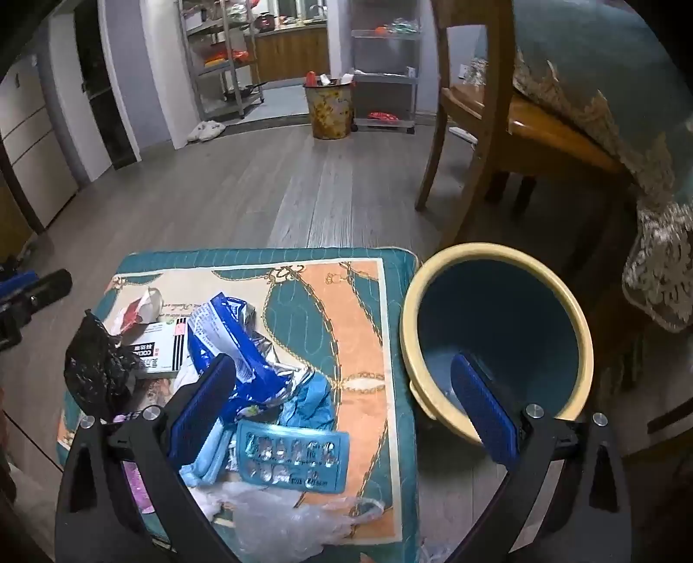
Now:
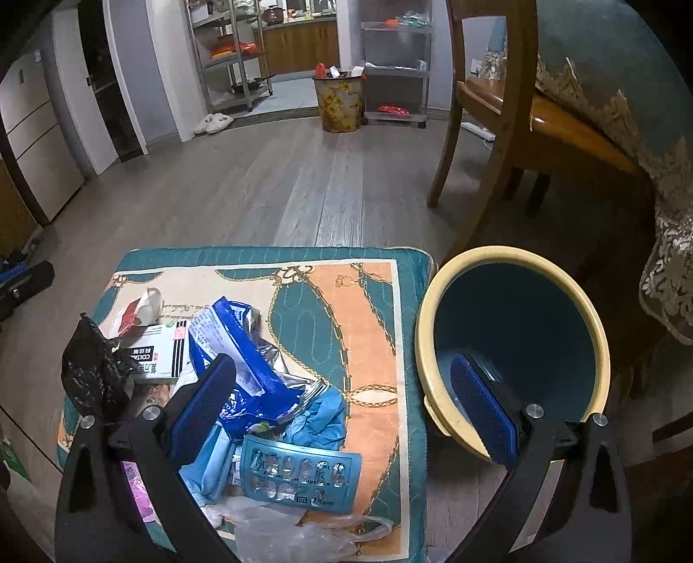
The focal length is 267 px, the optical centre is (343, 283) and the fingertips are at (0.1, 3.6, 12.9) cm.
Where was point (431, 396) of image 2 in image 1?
[415, 380]
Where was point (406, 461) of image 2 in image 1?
[395, 443]
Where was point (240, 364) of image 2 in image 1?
[234, 353]
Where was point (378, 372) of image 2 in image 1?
[366, 361]
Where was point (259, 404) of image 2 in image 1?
[250, 390]
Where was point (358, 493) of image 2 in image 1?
[350, 473]
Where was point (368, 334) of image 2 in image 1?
[357, 327]
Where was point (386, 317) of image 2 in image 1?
[373, 310]
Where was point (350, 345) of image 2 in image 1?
[340, 337]
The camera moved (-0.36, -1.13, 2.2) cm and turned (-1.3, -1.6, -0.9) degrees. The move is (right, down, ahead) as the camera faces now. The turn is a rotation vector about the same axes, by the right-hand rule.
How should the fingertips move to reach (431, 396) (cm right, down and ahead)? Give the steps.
In image 1: (415, 380)
Lens distortion: too large to triangulate
Estimated depth ≈ 20.1 cm
Right of the camera ≈ 7.3 cm
Down from the camera ≈ 9.4 cm
From the fingertips = (right, down, depth) − fingertips = (7.3, 9.4, 20.1) − (0.1, 3.6, 12.9) = (7.2, 5.8, 7.2) cm
Between the fingers? no
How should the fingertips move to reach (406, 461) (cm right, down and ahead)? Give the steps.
In image 1: (395, 443)
Lens distortion: too large to triangulate
Estimated depth ≈ 19.1 cm
Right of the camera ≈ 5.5 cm
Down from the camera ≈ 15.5 cm
From the fingertips = (right, down, depth) − fingertips = (5.5, 15.5, 19.1) − (0.1, 3.6, 12.9) = (5.4, 11.9, 6.2) cm
Between the fingers? no
